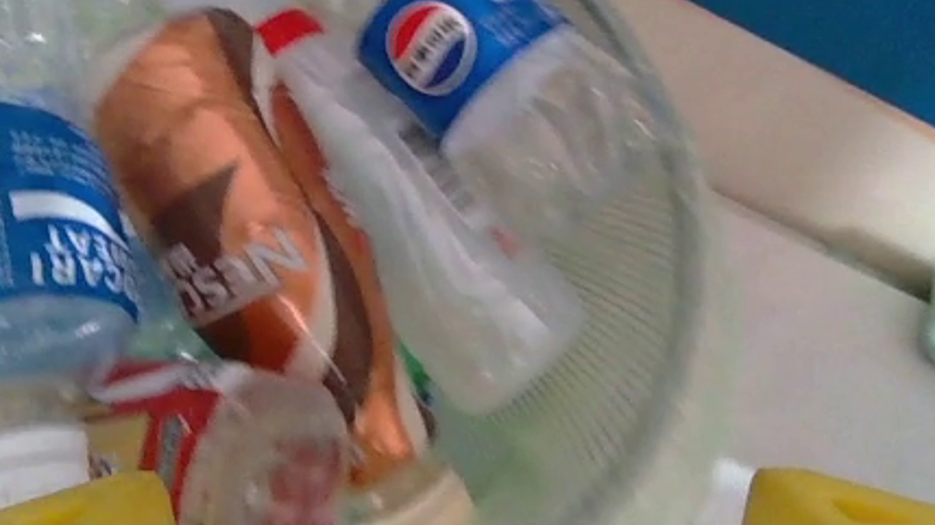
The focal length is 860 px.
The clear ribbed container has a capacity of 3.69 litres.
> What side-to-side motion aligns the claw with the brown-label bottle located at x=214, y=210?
About 2.4 inches to the left, I think.
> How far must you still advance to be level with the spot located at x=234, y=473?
Around 2.9 inches to go.
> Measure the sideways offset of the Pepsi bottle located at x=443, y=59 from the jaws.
0.1 inches to the left to line up with the Pepsi bottle located at x=443, y=59.
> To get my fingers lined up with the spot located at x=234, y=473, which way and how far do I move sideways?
Approximately 1.9 inches to the left.
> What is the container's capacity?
3.69 litres
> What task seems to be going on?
A gripper seems to be picking up or sorting bottles in a clear container.
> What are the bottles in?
A clear ribbed container
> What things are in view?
Several plastic bottles with various labels, a clear ribbed container, yellow gripper tips, a pale surface and a blue area behind.
